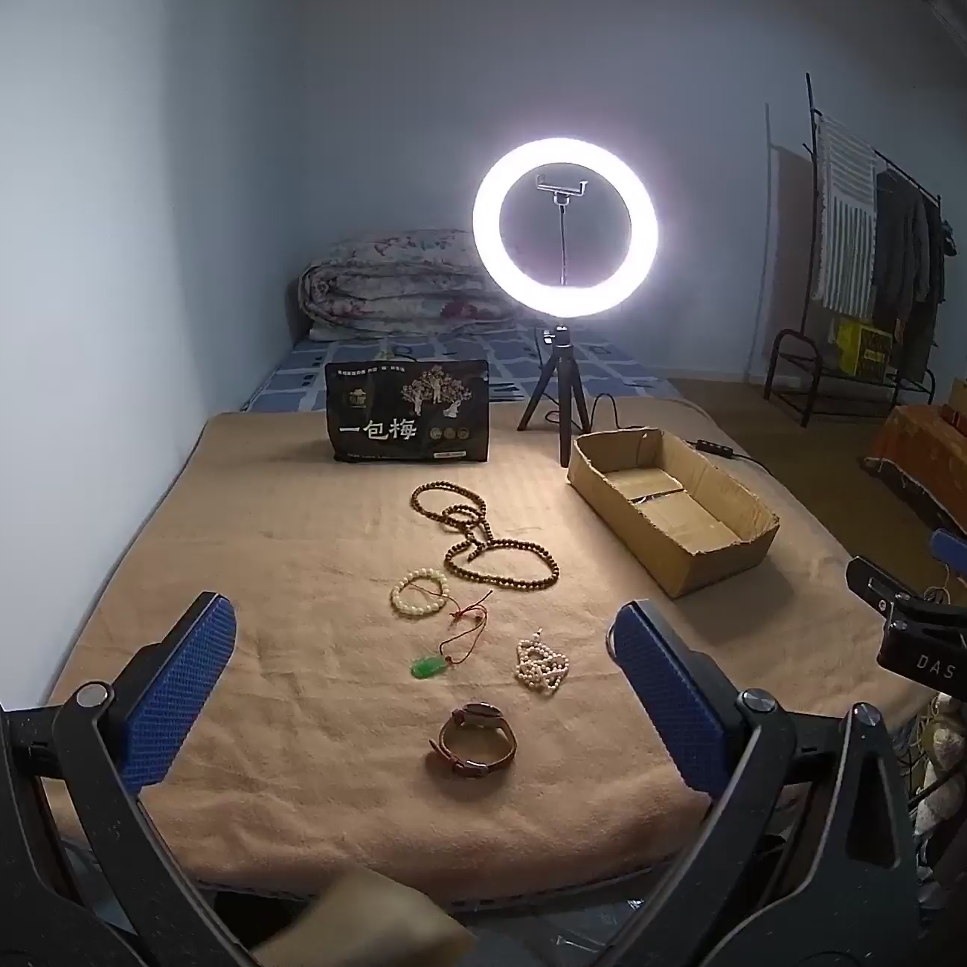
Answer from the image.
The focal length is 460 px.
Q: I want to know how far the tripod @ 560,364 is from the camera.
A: 65.3cm
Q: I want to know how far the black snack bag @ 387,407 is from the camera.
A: 65.6cm
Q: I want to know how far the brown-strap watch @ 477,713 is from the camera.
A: 31.2cm
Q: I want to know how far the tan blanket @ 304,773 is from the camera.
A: 28.0cm
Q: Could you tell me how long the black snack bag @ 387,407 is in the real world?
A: 23.3cm
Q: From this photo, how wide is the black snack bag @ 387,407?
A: 14.4cm
